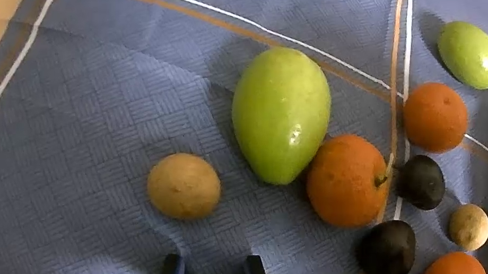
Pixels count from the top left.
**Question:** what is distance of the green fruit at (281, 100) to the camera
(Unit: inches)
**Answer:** It's 4.3 in away.

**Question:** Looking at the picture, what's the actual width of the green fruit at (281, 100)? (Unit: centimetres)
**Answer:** Best guess: 3.6 cm.

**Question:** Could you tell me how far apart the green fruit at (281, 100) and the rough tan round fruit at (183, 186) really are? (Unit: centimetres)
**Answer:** I get 4.5 cm.

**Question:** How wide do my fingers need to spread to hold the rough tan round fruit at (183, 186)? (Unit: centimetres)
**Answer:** Close to 2.6 cm.

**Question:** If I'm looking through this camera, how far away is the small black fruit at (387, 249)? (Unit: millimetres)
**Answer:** It's about 117 mm away.

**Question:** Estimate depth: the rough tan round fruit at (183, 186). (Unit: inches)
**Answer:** Estimated at 4.3 in.

